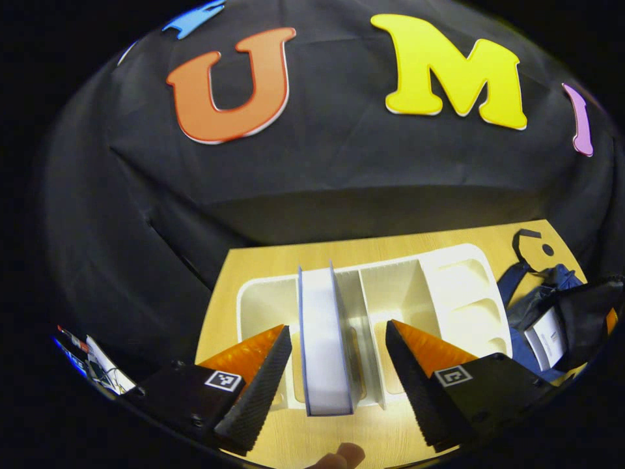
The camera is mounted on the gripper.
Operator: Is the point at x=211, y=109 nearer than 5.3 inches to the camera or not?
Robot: no
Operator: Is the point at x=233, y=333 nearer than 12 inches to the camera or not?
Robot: no
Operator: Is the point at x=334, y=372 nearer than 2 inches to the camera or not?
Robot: no
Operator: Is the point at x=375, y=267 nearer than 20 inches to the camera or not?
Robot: yes
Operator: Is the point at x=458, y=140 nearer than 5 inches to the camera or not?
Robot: no
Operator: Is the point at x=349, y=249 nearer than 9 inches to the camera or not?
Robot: no
